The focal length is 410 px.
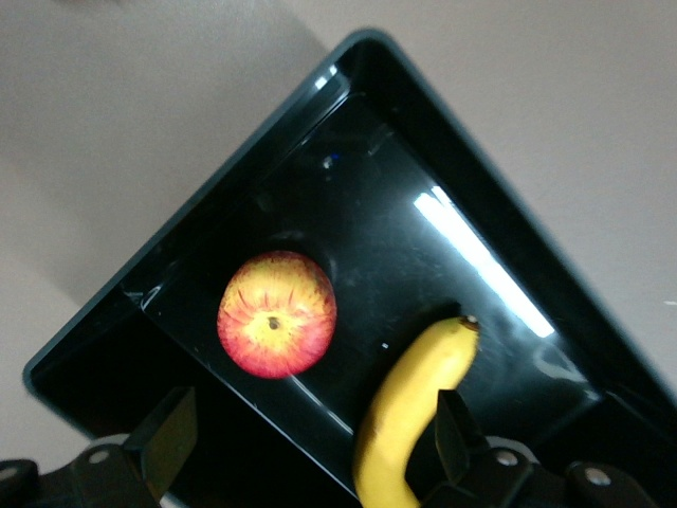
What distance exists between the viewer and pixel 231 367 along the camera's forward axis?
312mm

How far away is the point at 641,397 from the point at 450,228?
176 mm

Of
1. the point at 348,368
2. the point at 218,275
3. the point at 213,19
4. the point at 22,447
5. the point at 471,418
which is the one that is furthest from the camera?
the point at 22,447

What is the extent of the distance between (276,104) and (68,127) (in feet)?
0.449

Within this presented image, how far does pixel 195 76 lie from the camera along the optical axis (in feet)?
0.840

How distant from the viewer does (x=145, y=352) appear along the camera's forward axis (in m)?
0.278

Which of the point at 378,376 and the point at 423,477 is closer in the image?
the point at 378,376

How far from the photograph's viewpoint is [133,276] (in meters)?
0.210

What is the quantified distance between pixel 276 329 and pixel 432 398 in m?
0.126

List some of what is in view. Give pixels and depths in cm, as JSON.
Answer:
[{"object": "red apple", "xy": [278, 313], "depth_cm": 22.0}]

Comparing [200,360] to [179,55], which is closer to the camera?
[179,55]

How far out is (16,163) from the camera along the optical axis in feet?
0.887

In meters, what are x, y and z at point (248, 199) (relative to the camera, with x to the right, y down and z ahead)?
(-0.063, -0.040, 0.276)

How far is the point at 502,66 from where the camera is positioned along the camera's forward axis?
25.5 cm

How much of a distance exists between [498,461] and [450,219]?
0.197 meters

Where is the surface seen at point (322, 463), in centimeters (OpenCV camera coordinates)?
(-1.6, 16.8, 33.5)

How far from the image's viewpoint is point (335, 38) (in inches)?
9.86

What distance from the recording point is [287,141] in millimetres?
245
